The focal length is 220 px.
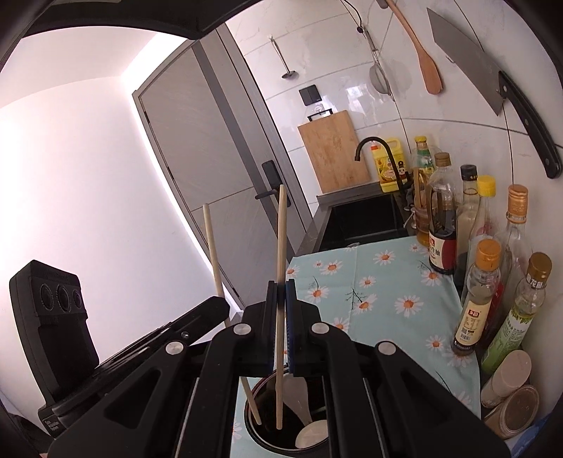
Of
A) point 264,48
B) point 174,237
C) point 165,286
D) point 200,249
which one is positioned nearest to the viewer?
point 264,48

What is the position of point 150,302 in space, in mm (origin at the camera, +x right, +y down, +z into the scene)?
(-856, 456, 1209)

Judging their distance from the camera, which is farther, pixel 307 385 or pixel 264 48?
pixel 264 48

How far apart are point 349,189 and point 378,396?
105.6 centimetres

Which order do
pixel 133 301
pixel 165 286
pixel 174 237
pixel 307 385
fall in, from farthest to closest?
pixel 174 237, pixel 165 286, pixel 133 301, pixel 307 385

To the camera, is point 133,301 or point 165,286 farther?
point 165,286

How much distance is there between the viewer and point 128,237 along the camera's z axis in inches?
45.60

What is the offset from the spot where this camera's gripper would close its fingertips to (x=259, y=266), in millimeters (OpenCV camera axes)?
(-142, 198, 1420)

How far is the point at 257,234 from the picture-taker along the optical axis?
1.410m

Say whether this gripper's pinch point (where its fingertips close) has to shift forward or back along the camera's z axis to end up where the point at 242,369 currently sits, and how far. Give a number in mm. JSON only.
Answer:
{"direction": "back", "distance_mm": 62}

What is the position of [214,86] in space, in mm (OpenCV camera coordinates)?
(-368, -842, 990)

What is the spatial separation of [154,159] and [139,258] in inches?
29.31

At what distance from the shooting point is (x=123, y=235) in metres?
1.123

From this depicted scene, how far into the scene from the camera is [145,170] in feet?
4.324

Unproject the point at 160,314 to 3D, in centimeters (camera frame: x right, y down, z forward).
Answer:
(-81.3, 55.1, 125.1)

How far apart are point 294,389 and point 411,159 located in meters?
1.033

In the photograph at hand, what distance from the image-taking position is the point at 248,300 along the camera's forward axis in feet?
5.897

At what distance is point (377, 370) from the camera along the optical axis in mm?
58

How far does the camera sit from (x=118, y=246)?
3.555ft

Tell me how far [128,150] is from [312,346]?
66.16 inches

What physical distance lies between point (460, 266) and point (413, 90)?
515 millimetres

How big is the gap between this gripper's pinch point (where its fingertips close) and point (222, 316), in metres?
0.048

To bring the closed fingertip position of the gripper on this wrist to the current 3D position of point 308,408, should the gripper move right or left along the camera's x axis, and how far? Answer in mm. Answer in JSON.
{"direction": "right", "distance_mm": 31}

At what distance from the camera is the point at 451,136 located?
330 mm

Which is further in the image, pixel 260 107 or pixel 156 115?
pixel 156 115

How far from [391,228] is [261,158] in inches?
30.58

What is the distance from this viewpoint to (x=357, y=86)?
76.8 centimetres
